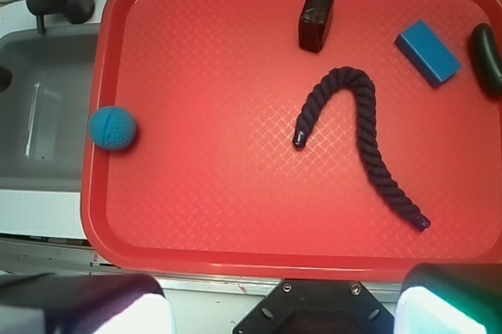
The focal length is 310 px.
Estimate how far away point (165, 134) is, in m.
0.294
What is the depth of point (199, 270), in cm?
27.1
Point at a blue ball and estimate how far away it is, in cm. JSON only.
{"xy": [112, 129], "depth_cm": 26.9}
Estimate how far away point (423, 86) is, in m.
0.293
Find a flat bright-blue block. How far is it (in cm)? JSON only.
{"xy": [428, 52], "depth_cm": 28.1}
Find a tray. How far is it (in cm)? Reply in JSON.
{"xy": [226, 225], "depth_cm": 28.6}
